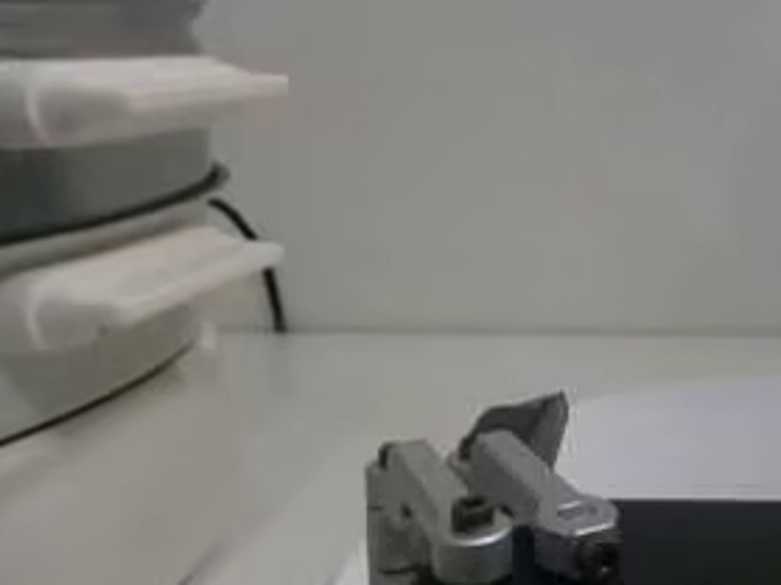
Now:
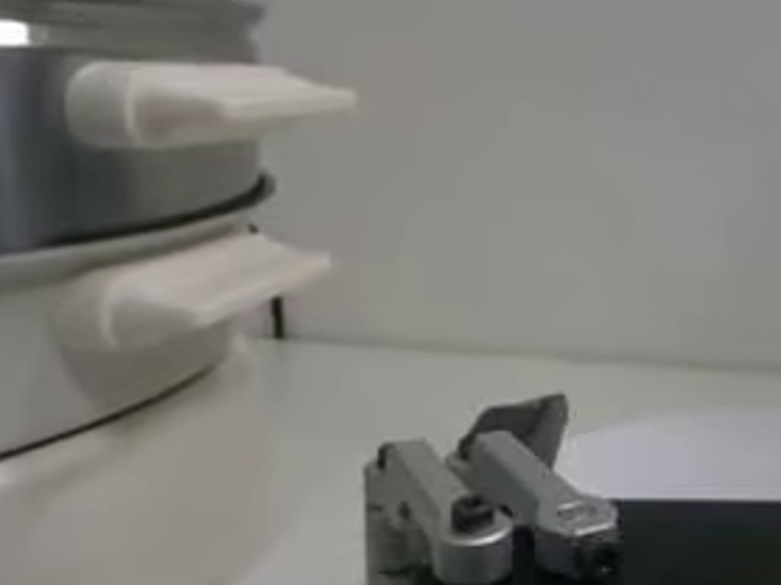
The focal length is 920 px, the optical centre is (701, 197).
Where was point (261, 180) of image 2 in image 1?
[214, 171]
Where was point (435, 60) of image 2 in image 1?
[408, 42]
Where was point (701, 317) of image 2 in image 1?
[694, 285]
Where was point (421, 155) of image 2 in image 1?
[402, 139]
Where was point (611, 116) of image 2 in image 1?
[589, 87]
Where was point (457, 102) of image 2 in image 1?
[433, 83]
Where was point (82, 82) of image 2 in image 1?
out of view
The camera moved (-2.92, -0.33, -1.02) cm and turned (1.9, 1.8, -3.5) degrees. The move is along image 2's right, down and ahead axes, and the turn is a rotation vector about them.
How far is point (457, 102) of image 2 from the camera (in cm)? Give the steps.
Match in image 1: (433, 83)
Lens distortion: small
Without the rotation = (433, 83) rotated by (-1.9, -1.8, 3.5) degrees = (409, 96)
Shift in x = 409 − 457 = -48 px
Pixels from centre = 409 − 701 = -292 px
Depth = (focal length × move right − pixels from centre × move ahead) / shift = (920 × (-2.92) − (-292) × (-1.02)) / (-48) = (-2686.4 − 297.84) / (-48) = -2984.24 / (-48) = 62.2 cm
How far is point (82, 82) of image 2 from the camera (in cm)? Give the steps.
Match in image 1: out of view, so can't triangulate
Estimated depth ≈ 25.7 cm
